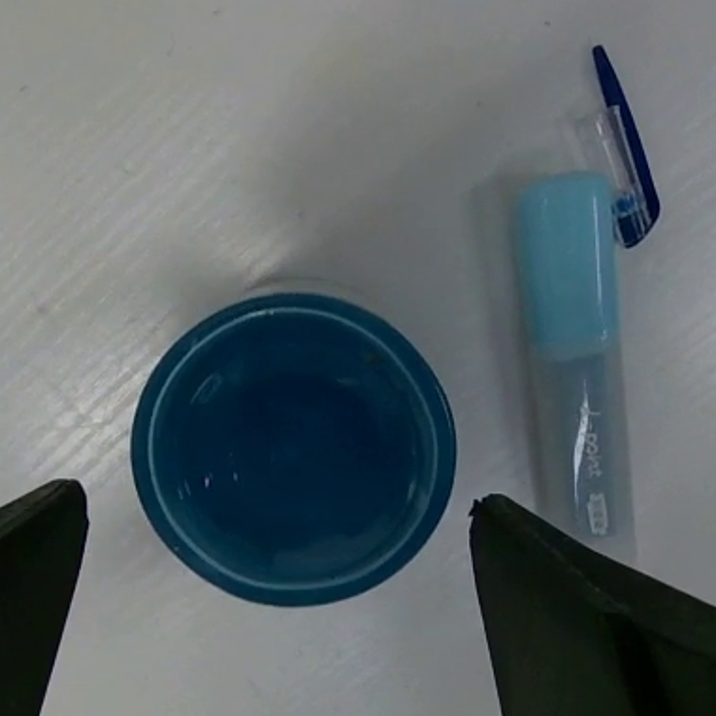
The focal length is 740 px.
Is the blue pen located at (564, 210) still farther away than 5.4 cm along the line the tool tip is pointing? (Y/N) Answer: Y.
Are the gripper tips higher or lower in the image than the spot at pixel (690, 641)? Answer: Higher.
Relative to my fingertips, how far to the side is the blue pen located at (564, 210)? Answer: Right 7.0 cm.
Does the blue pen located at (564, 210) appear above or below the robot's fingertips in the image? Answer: Above.
